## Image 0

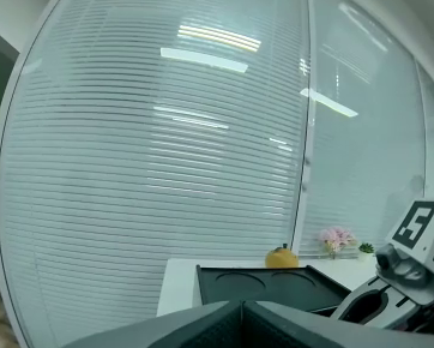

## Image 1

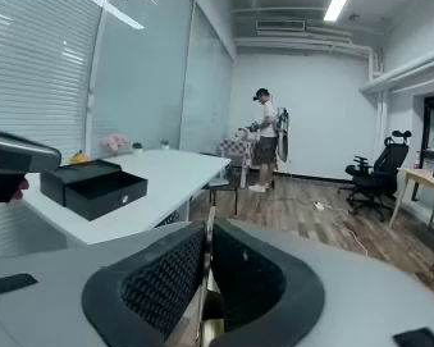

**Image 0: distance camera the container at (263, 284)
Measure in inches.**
9.8 inches

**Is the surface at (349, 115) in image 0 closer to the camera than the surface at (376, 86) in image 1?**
yes

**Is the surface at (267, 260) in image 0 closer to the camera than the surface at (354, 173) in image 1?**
yes

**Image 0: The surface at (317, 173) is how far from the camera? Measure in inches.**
24.6 inches

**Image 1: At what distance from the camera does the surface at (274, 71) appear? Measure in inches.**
143.9 inches

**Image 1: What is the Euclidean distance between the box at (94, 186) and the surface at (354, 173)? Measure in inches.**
138.0 inches

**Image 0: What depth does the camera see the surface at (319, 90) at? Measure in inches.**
26.2 inches

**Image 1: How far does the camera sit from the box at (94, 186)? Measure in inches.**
22.8 inches

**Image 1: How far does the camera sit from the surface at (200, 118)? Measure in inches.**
97.4 inches

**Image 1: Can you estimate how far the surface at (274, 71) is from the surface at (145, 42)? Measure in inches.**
131.4 inches

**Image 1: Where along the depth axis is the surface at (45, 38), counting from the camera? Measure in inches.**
19.6 inches

